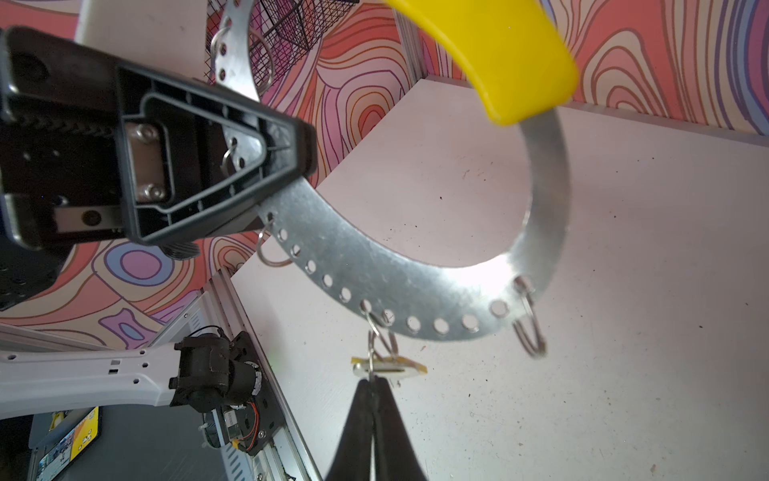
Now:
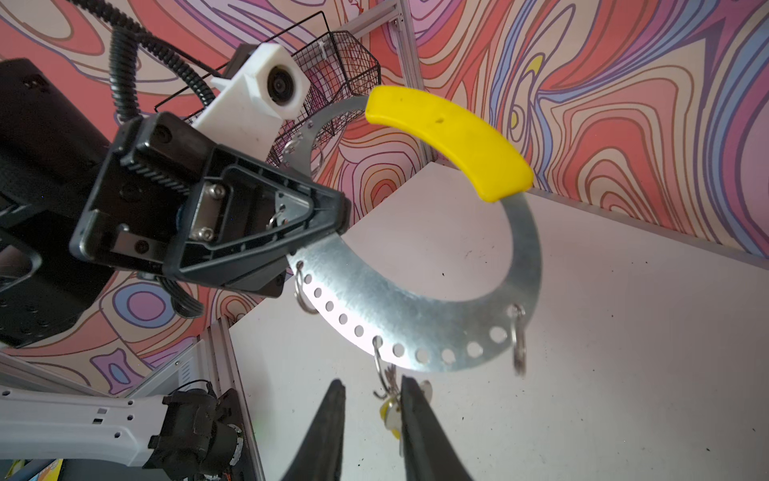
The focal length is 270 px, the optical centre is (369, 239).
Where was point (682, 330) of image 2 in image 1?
[685, 221]
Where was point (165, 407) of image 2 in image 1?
[178, 352]
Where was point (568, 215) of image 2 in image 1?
[571, 120]
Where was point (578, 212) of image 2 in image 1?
[584, 114]
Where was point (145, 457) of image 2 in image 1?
[170, 397]
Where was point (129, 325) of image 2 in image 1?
[129, 285]
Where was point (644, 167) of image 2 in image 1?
[660, 49]
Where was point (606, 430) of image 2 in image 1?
[604, 322]
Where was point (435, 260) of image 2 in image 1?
[432, 185]
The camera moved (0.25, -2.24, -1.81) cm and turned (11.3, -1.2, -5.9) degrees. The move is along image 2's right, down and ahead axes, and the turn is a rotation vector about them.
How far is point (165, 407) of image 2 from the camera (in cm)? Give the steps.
Match in image 1: (178, 352)
Lens distortion: small, but non-square pixels can throw off triangulation
Depth by eye ≈ 36.1 cm
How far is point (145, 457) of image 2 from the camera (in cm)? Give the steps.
Match in image 1: (170, 397)
Lens distortion: small, but non-square pixels can throw off triangulation
Depth by eye ≈ 33.1 cm
